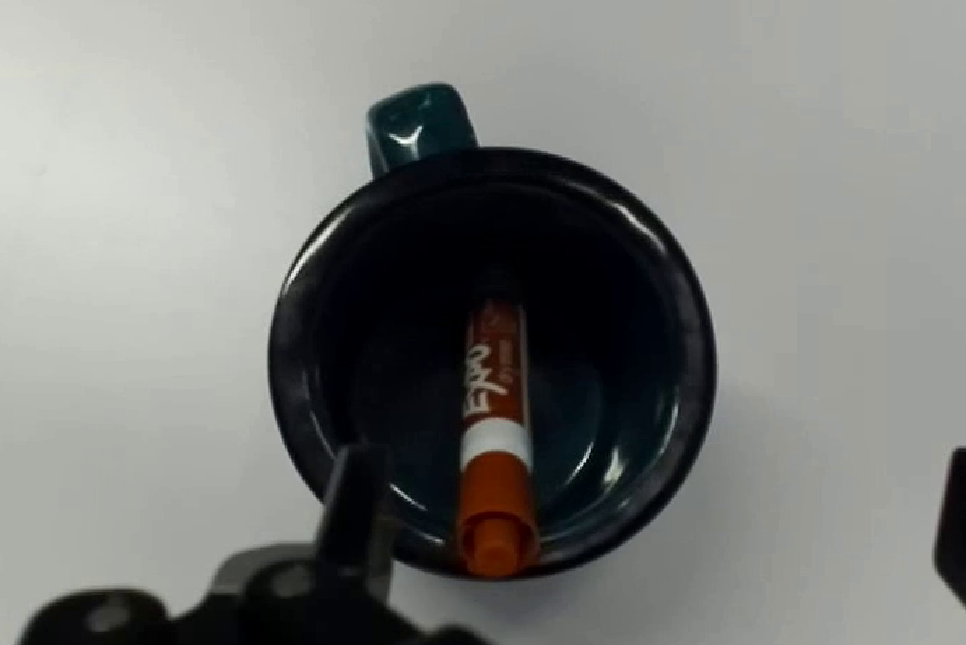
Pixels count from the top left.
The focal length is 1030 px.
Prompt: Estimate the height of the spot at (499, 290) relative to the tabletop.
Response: Measured up from the tabletop, the spot at (499, 290) is at 0.036 m.

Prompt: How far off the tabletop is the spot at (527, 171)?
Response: Relative to the tabletop, the height of the spot at (527, 171) is 0.092 m.

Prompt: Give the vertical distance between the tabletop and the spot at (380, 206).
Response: The spot at (380, 206) is 0.092 m above the tabletop.

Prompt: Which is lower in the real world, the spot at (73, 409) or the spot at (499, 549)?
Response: The one that's lower is the spot at (73, 409).

